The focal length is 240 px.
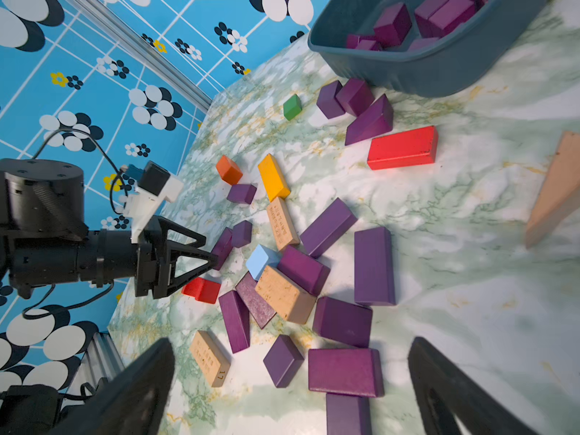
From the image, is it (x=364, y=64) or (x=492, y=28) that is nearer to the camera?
(x=492, y=28)

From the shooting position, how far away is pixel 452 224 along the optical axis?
19.2cm

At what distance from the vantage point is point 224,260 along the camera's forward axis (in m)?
0.364

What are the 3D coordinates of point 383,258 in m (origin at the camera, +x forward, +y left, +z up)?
(0.202, -0.077, -0.031)

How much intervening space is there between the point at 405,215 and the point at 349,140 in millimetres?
118

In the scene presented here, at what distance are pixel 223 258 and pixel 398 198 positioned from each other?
0.251 m

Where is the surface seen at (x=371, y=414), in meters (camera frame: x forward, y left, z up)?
(0.177, -0.058, -0.131)

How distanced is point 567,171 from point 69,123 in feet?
2.780

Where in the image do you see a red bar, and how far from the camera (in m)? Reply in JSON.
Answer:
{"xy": [401, 149], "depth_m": 0.230}

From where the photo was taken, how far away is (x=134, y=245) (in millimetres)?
300

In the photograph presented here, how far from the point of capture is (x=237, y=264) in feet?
1.115

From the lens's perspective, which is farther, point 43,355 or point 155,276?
point 43,355

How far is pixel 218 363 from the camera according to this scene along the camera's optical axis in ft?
0.891

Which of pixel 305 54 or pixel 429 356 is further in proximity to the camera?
pixel 305 54

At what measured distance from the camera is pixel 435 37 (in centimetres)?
25.6

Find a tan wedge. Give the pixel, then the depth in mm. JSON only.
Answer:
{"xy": [570, 177], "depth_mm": 137}

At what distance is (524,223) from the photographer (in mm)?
166

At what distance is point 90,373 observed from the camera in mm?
520

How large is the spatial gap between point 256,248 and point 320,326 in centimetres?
11.5
